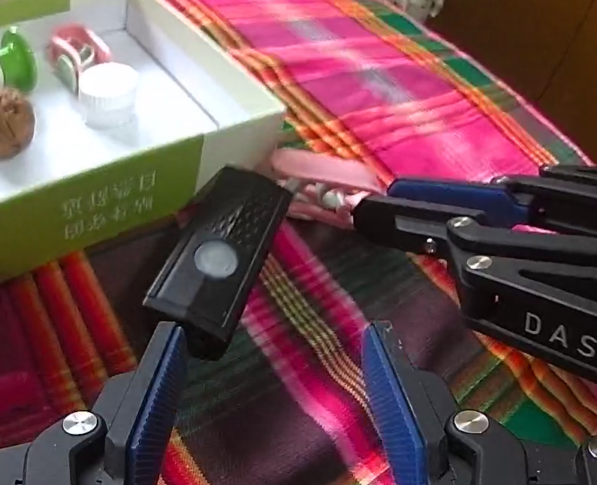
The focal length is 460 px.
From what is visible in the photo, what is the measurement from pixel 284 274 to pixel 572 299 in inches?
3.92

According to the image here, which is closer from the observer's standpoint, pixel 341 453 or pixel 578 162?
pixel 341 453

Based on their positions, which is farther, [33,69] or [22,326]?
[33,69]

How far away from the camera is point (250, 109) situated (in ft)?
0.596

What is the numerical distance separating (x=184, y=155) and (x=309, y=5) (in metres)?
0.249

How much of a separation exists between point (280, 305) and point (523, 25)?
0.983 m

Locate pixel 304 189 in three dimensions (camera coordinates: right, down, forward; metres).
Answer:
(0.002, -0.019, 0.167)

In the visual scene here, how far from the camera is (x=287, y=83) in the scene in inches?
9.61

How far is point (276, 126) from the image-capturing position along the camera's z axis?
0.554 ft

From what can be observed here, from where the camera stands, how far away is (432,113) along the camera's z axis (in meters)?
0.264

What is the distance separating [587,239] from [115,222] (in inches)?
5.77

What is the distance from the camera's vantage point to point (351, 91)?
10.05 inches

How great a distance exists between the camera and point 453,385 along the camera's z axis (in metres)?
0.152

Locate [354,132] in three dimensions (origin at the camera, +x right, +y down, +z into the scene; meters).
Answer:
(0.029, -0.056, 0.230)

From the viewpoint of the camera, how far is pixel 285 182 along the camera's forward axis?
165 millimetres

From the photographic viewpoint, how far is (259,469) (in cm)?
11.9

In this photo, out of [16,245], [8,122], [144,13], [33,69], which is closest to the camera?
[16,245]

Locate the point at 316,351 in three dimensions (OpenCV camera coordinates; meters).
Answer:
(0.006, 0.036, 0.148)

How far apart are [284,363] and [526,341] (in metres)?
0.074

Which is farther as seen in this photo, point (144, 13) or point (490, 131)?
point (490, 131)

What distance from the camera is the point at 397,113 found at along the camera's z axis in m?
0.253

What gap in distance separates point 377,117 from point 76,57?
0.524 feet

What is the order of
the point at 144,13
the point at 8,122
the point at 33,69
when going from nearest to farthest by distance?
the point at 8,122 → the point at 33,69 → the point at 144,13
